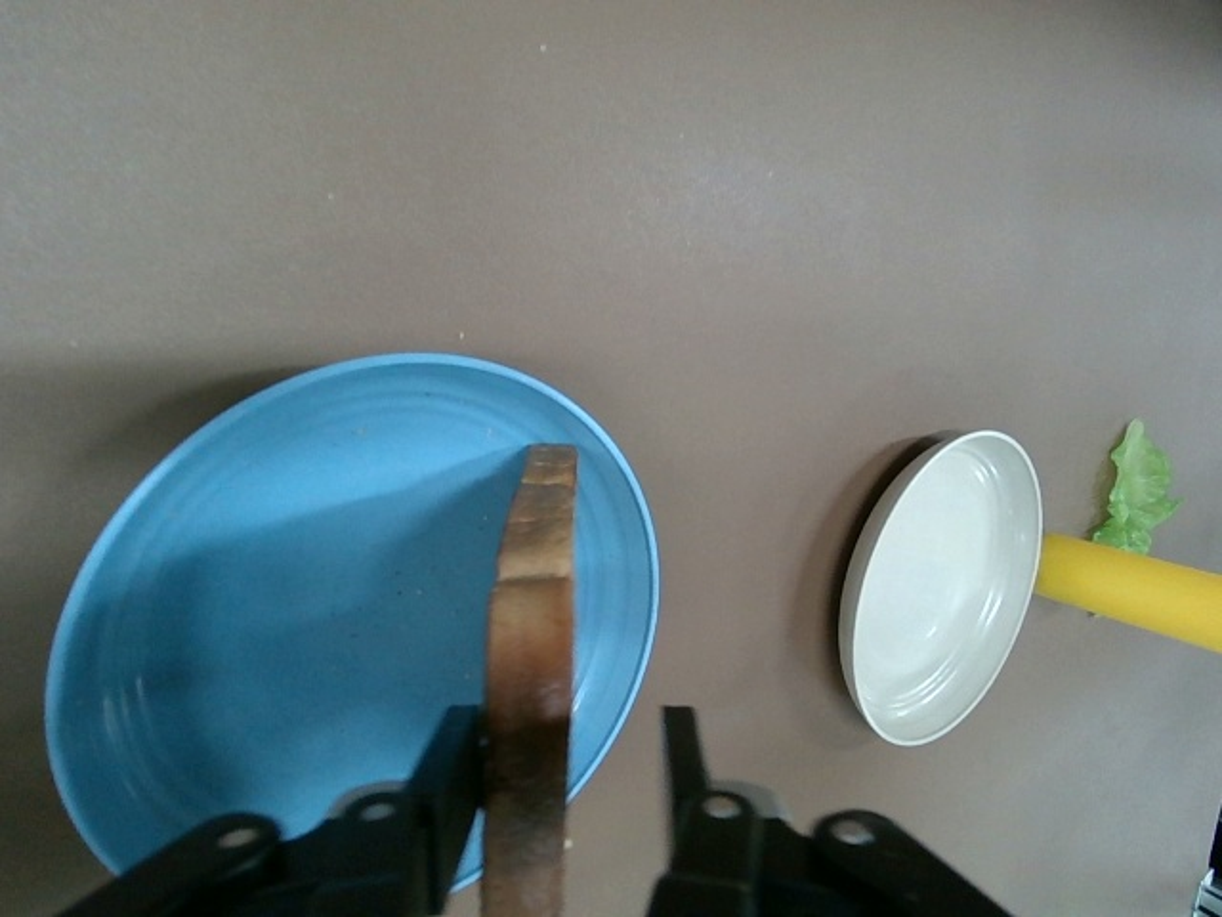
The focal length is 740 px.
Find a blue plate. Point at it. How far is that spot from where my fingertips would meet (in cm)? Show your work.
Where the fingertips would meet: at (570, 746), depth ~ 16.4 cm
Blue plate: at (273, 625), depth ~ 23.6 cm
Forward = object depth - fingertip depth = 23.6 - 16.4 = 7.2 cm
Right of the fingertips ~ -9.9 cm
Down from the fingertips ~ -1.1 cm
Straight-line distance = sqrt(forward**2 + right**2 + down**2) = sqrt(7.2**2 + (-9.9)**2 + (-1.1)**2) = 12.3 cm
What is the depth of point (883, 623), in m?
0.445
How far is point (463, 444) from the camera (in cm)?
26.2
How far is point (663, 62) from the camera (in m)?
0.286
